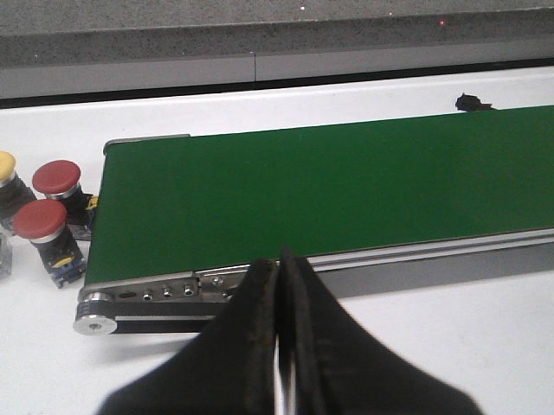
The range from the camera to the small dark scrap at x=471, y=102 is 21.6 in.
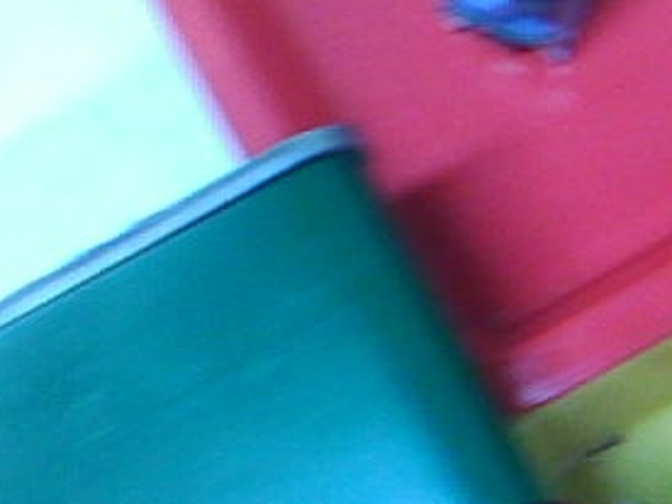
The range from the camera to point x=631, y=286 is 9.9 in.
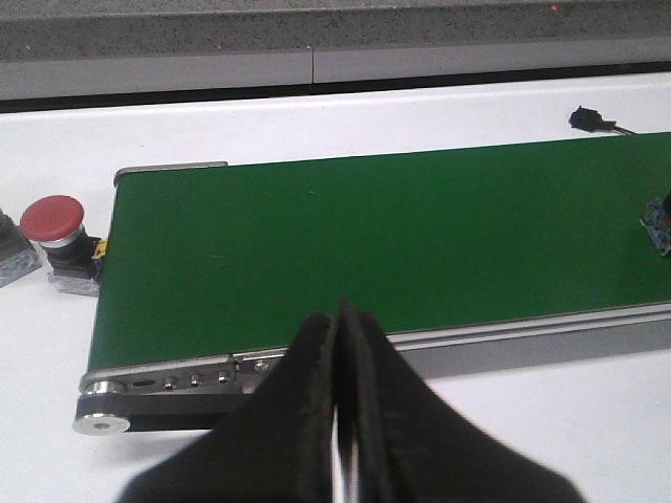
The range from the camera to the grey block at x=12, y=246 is 14.5 in.
